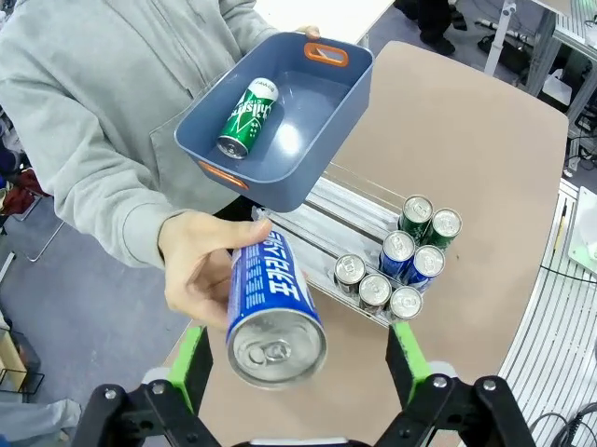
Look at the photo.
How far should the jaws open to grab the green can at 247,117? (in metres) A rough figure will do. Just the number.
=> 0.05
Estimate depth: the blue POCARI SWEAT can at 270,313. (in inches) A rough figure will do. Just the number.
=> 7
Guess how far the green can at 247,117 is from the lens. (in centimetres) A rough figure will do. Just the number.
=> 48
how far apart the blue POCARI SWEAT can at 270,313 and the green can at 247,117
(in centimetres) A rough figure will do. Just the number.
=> 37
